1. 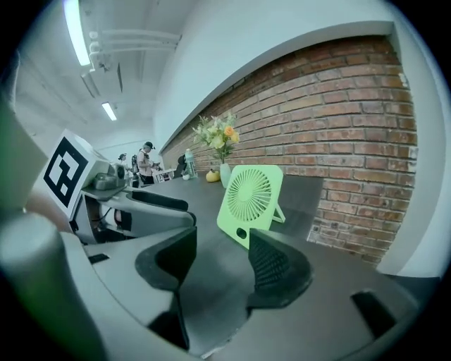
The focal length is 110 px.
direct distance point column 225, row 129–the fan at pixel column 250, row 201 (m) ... 0.29
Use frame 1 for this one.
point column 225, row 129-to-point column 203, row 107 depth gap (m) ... 0.57
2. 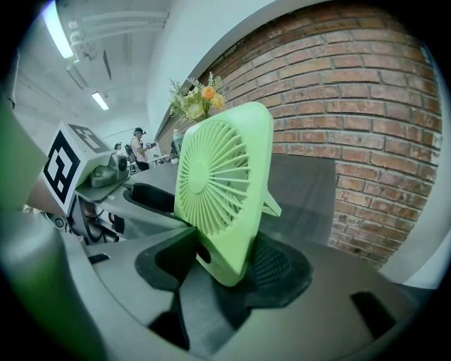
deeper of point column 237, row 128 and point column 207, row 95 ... point column 207, row 95
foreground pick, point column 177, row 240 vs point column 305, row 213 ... point column 177, row 240
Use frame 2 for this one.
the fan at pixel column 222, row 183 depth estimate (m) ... 0.09
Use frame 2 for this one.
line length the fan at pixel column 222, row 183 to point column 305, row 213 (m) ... 0.16
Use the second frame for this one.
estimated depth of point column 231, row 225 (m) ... 0.08
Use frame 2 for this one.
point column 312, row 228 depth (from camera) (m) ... 0.12
